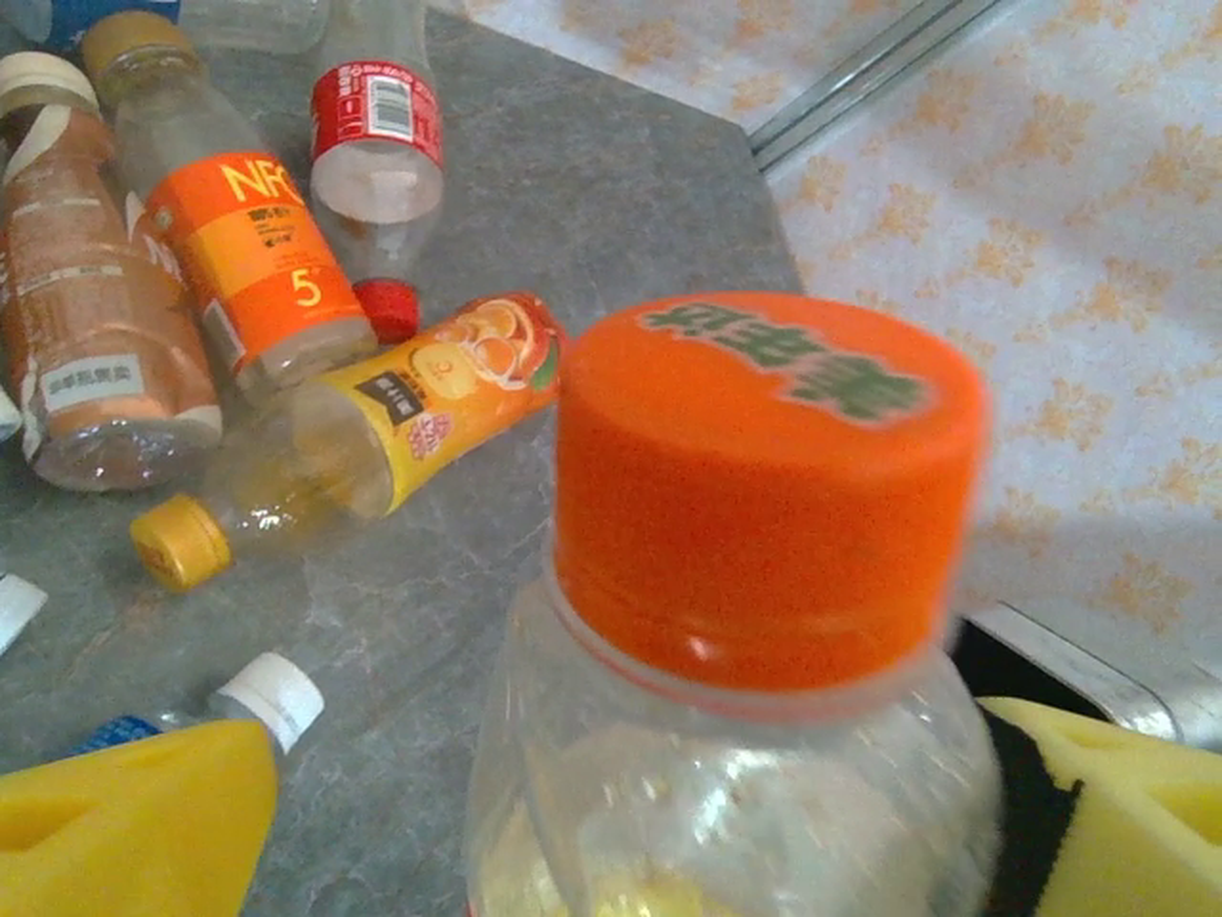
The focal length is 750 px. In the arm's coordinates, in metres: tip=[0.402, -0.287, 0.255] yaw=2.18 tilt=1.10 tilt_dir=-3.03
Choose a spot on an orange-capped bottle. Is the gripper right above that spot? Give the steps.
Orange-capped bottle: pixel (764, 480)
Spot straight below the gripper: (611, 738)
Gap right in the picture ≈ -0.010 m, ignoring height (the point only appears right of the landing spot because of the viewpoint)
Gap up in the picture ≈ 0.021 m
Picture right, in the arm's axes = (cos(yaw), sin(yaw)) = (cos(2.18), sin(2.18)) = (-0.572, 0.820)
Picture up, in the arm's axes = (-sin(yaw), cos(yaw)) = (-0.820, -0.572)
Move = gap right × picture right + gap up × picture up = -0.010 × (-0.572, 0.820) + 0.021 × (-0.820, -0.572) = (-0.011, -0.020) m
New position = tip + move = (0.402, -0.287) + (-0.011, -0.020) = (0.391, -0.307) m
Length of the move = √((-0.011)² + (-0.020)²) = 0.023 m
Lined up (within 0.02 m)? 0.023 ≥ 0.02, so no
